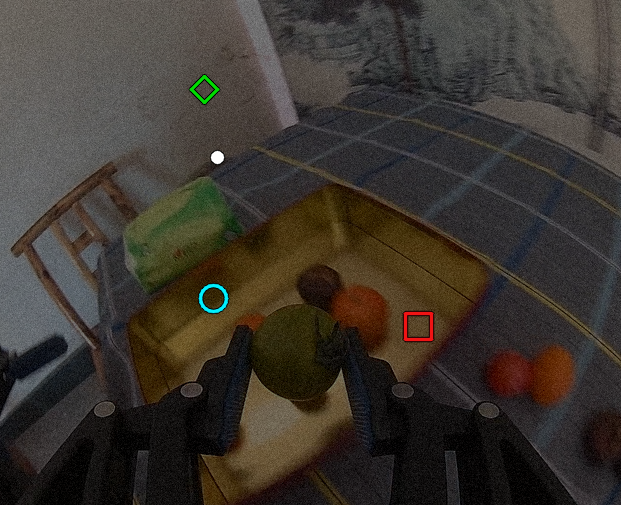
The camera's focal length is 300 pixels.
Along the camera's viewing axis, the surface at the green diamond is 33.9 inches out.
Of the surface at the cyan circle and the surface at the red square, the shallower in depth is the surface at the red square.
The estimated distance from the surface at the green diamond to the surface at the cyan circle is 35.1 inches.
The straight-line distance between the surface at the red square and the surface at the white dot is 39.0 inches.
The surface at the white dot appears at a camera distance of 39.9 inches.
